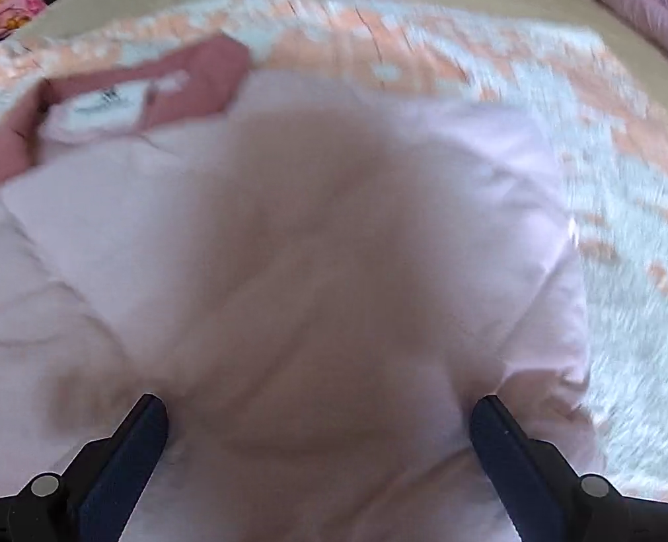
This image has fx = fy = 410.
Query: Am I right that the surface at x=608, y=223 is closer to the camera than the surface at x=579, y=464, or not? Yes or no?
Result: No
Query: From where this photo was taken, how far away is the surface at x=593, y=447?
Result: Its depth is about 9.8cm.
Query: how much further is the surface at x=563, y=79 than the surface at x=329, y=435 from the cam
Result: I'd say 20.0cm.
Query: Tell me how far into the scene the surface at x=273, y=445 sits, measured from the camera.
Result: That's 10.1cm.
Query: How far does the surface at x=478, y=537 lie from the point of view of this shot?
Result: It's roughly 8.8cm from the lens.
